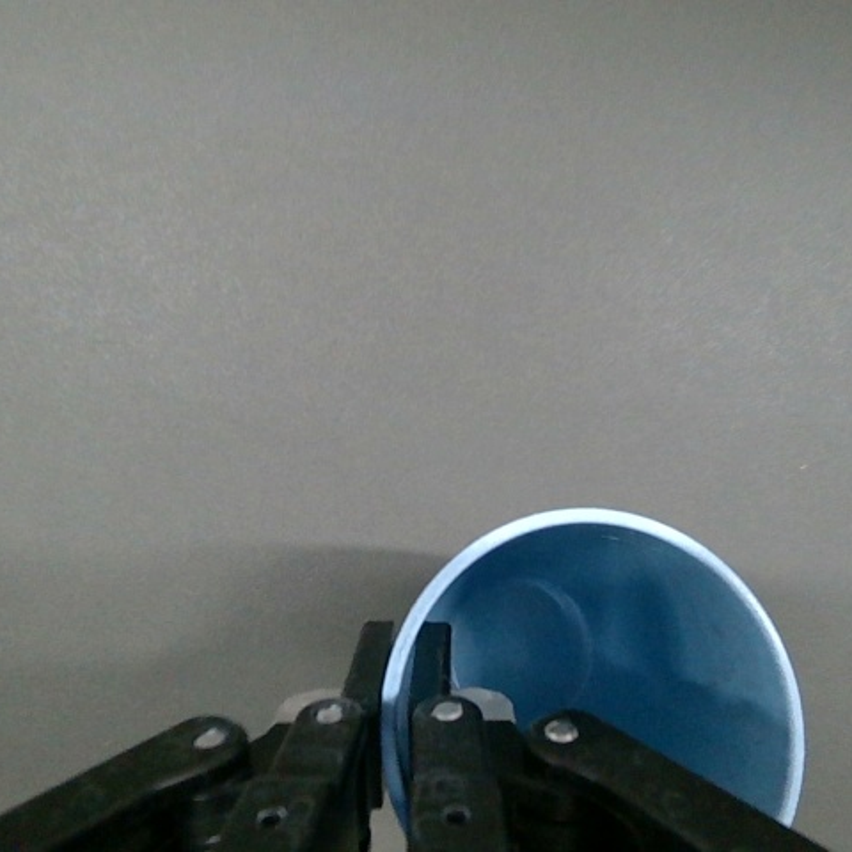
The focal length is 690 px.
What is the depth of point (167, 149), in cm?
23.1
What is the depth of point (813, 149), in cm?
25.7
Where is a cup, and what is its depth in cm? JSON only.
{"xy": [597, 611], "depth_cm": 20.2}
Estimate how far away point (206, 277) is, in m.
0.23
